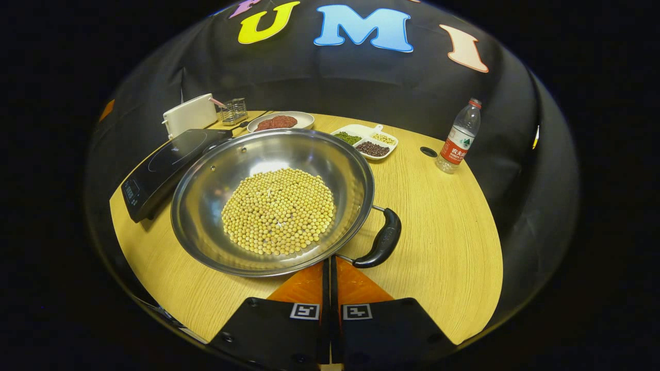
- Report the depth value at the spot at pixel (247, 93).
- That's 58.8 cm.
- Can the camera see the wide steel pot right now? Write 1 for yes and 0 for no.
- 1
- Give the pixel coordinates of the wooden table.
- (443, 232)
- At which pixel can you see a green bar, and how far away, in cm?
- I can't find the green bar in this picture.
